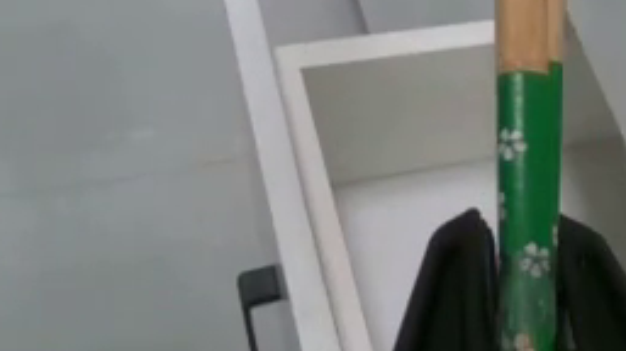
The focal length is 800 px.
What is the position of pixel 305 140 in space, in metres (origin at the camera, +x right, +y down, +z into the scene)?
(-0.003, -0.018, 0.451)

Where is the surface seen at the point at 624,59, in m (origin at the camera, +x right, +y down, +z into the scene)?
(0.155, -0.059, 0.385)

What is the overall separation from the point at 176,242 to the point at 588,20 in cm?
65.3

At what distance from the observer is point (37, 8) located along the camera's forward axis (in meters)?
1.187

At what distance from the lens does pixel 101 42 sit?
113.9 centimetres

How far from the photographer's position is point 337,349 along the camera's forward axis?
353 mm

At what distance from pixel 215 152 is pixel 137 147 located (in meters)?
0.099

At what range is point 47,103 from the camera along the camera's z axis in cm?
110.4

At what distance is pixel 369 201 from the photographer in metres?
0.583

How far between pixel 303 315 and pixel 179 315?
0.593m

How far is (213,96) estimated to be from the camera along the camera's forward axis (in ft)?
3.492

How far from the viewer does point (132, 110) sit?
1075 millimetres

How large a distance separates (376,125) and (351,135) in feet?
0.058

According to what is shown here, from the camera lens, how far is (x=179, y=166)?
3.355 ft

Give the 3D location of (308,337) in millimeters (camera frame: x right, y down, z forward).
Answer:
(-2, 73, 356)

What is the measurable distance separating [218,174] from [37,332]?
10.63 inches

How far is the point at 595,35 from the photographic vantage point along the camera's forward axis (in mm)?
414
